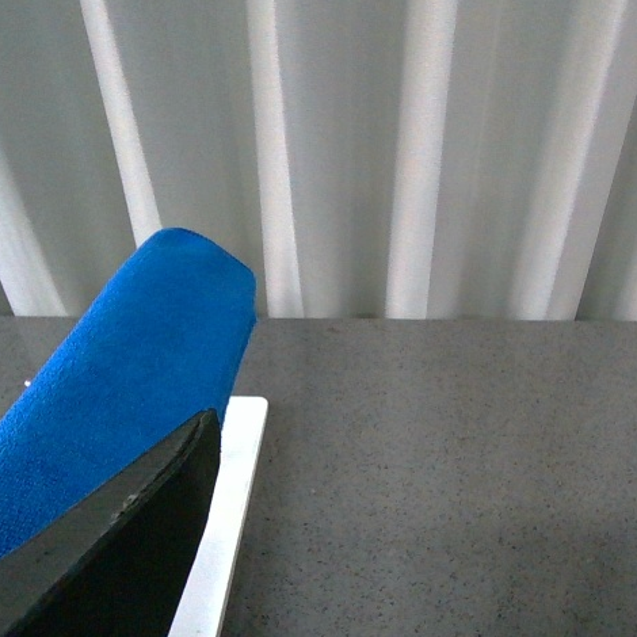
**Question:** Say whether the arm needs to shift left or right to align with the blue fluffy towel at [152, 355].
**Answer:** left

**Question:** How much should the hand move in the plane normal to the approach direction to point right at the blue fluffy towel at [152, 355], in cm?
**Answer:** left: 14.7; down: 11.1

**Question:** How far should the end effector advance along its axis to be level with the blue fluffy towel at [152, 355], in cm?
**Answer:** 19.3

